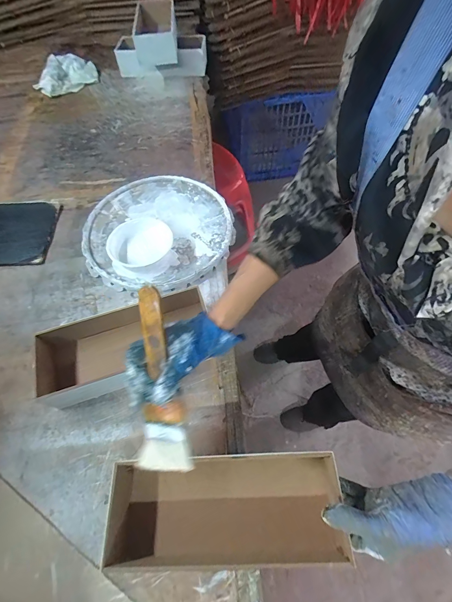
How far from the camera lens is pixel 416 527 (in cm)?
28.7

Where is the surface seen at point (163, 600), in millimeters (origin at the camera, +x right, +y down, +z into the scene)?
(-72, 345, 342)

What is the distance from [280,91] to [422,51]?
1545 millimetres

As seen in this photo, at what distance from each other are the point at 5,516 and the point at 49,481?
0.060 meters

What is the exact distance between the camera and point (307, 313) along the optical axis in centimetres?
129.5

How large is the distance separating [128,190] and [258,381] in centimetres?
85.8

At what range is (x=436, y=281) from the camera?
0.583ft

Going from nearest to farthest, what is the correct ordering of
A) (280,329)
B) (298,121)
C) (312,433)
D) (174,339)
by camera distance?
(174,339) → (312,433) → (280,329) → (298,121)

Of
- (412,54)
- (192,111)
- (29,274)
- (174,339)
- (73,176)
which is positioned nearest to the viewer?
(412,54)

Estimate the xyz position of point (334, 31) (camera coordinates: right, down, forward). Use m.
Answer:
(0.428, -1.064, 1.171)

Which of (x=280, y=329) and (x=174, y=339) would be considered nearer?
(x=174, y=339)

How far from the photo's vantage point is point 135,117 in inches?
32.14

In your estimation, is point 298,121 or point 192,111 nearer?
point 192,111

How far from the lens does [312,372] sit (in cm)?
121.2

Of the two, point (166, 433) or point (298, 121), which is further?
point (298, 121)

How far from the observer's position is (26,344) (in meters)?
0.500

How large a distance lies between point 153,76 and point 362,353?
3.161ft

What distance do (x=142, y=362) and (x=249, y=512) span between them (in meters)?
0.246

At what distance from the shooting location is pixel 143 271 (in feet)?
1.830

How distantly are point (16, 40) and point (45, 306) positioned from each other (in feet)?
3.913

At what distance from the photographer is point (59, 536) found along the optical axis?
374 mm

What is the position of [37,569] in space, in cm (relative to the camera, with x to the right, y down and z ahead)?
(-22.9, 32.6, 36.0)

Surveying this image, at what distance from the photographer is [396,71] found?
18.5cm
